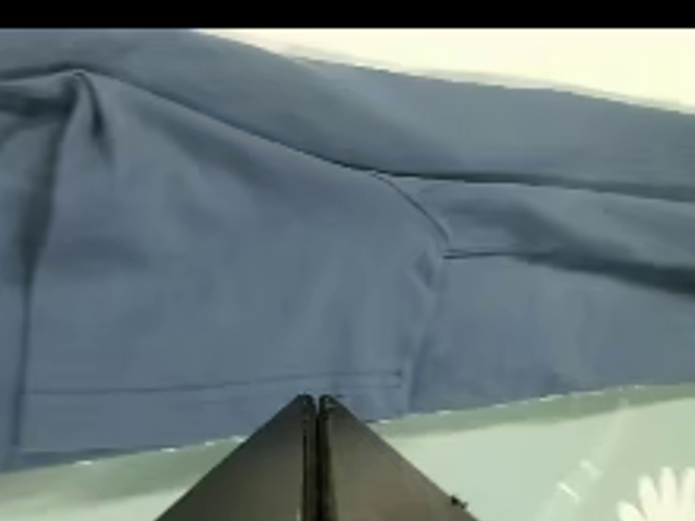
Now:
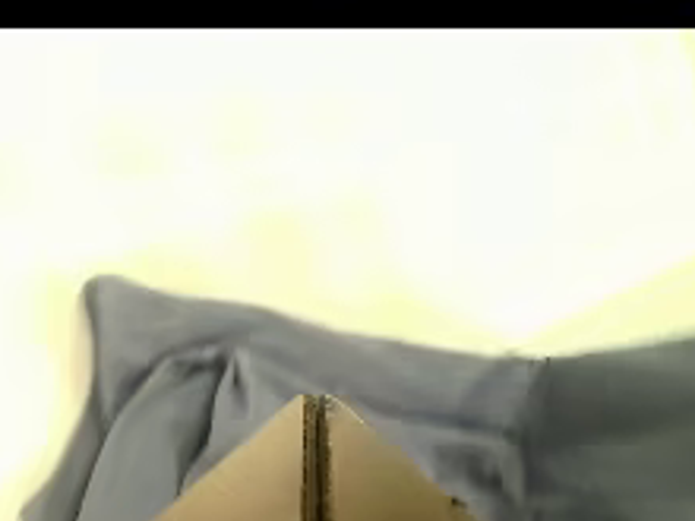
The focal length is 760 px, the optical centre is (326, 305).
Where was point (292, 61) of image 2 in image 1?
out of view
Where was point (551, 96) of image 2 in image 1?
out of view
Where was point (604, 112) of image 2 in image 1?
out of view
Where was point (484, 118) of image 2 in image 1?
out of view
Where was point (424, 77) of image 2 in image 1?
out of view
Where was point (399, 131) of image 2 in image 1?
out of view
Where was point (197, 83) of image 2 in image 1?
out of view
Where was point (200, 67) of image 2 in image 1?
out of view
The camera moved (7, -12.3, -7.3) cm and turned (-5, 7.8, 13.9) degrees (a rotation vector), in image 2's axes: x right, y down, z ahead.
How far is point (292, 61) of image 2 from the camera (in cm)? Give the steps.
Same point in image 1: out of view, so can't triangulate
Depth ≈ 52.5 cm
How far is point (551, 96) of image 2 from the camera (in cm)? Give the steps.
Same point in image 1: out of view, so can't triangulate
Depth ≈ 67.3 cm
